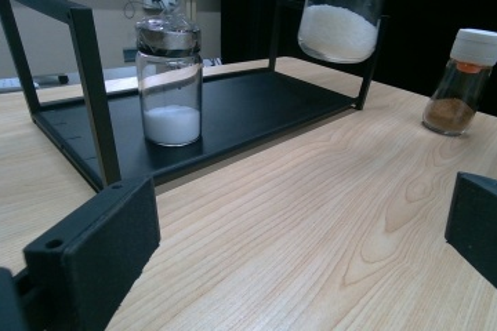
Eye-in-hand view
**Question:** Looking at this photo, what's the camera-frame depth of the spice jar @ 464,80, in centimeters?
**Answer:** About 39.1 cm

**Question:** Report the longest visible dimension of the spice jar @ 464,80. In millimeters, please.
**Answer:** About 143 mm

